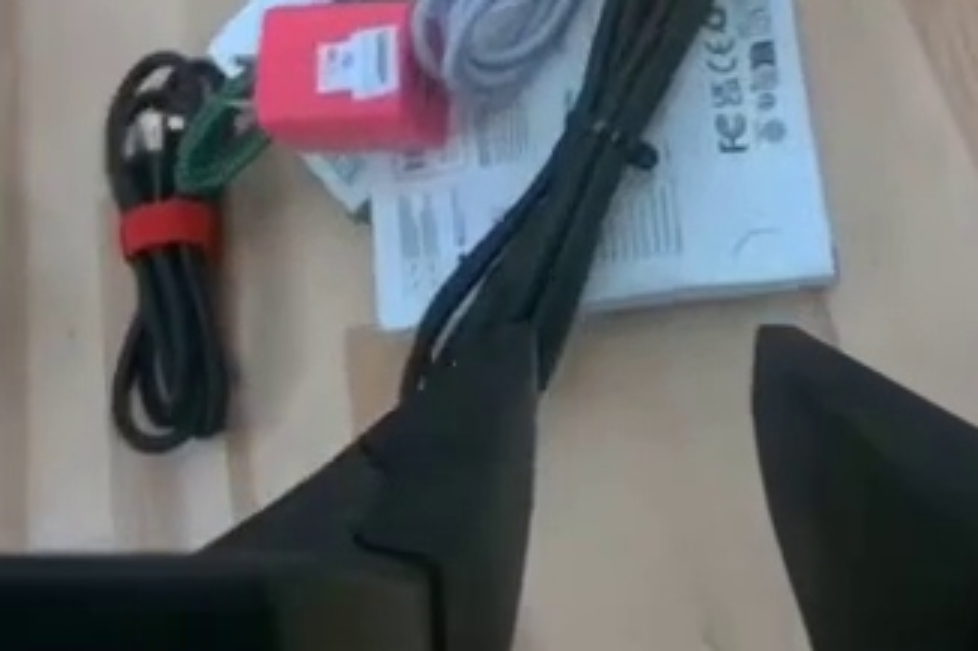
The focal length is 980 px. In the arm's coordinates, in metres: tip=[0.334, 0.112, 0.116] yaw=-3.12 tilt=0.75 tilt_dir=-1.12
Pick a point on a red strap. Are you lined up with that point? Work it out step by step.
Red strap: at (166, 226)
Where the gripper would land, going straight down: (804, 433)
Offset right in the image ≈ -0.176 m
Offset up in the image ≈ 0.061 m
Image right, in the arm's axes = (cos(yaw), sin(yaw)) = (cos(-3.12), sin(-3.12)) = (-1.000, -0.022)
Image up, in the arm's axes = (-sin(yaw), cos(yaw)) = (0.022, -1.000)
Move = offset right × image right + offset up × image up = -0.176 × (-1.000, -0.022) + 0.061 × (0.022, -1.000) = (0.177, -0.057) m
Goal = tip + move = (0.334, 0.112) + (0.177, -0.057) = (0.511, 0.055) m
Length of the move = √(0.177² + (-0.057)²) = 0.186 m
Lined up (within 0.02 m)? 0.186 ≥ 0.02, so no
